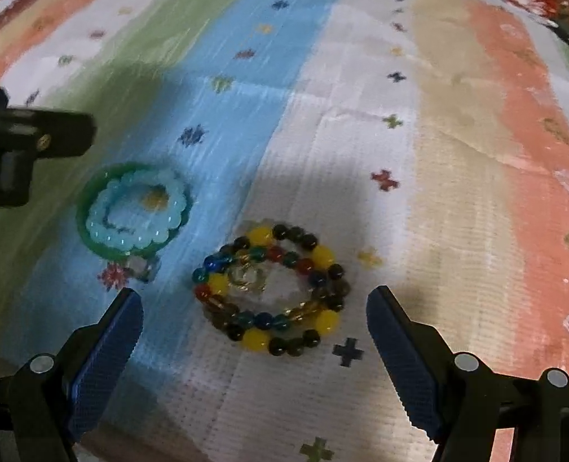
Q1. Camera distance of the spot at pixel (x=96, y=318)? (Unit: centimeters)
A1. It's 17.7 centimeters away.

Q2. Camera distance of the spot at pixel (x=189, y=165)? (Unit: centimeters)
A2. It's 23.1 centimeters away.

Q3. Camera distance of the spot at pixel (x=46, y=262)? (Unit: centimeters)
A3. It's 18.7 centimeters away.

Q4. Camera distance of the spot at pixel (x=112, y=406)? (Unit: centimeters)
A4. It's 15.5 centimeters away.

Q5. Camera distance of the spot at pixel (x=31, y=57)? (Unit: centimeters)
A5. It's 29.2 centimeters away.

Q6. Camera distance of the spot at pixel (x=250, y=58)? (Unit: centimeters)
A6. It's 29.0 centimeters away.

